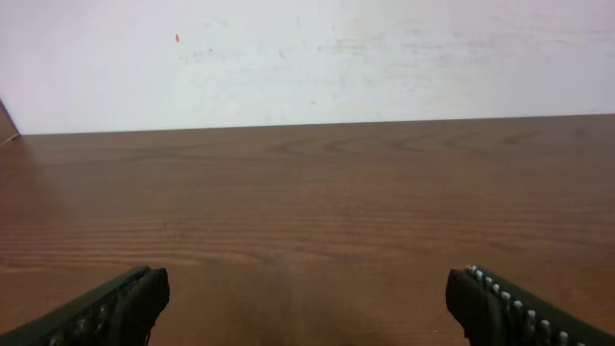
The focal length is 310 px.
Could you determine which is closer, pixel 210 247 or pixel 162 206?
pixel 210 247

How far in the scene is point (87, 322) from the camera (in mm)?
63

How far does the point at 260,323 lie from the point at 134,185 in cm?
30.1

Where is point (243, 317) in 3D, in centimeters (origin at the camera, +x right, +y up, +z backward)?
(-5.7, -12.4, -26.7)

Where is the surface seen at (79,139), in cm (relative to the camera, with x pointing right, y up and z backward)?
(-43.8, 6.4, -58.7)

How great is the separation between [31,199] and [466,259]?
557 millimetres

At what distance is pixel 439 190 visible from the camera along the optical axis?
0.418 meters

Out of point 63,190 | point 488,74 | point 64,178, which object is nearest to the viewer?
point 63,190

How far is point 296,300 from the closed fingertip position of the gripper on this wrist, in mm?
203

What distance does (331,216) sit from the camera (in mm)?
378

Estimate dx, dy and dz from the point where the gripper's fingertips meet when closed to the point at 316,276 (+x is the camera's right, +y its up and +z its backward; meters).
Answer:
(0.007, -0.066, -0.207)

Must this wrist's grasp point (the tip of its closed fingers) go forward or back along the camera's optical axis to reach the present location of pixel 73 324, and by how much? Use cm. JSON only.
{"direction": "back", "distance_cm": 3.4}

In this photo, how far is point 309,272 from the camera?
30.7 centimetres

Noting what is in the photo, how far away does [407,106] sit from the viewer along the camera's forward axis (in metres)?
0.603

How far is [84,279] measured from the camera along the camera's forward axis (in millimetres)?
306

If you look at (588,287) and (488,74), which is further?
(488,74)

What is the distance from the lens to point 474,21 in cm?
53.1

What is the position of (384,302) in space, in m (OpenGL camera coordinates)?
(0.066, -0.114, -0.277)

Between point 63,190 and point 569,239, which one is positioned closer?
point 569,239

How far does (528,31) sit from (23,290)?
0.788 meters

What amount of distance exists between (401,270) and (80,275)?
1.050ft

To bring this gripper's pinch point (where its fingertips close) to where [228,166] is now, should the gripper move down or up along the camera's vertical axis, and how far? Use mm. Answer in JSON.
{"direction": "up", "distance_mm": 44}

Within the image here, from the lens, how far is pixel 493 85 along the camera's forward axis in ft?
1.923

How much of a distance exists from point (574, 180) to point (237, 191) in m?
0.466

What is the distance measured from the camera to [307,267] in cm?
31.2

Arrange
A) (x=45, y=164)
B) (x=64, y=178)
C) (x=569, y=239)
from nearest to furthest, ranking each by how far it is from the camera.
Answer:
(x=569, y=239)
(x=64, y=178)
(x=45, y=164)

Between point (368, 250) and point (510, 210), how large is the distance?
7.60 inches
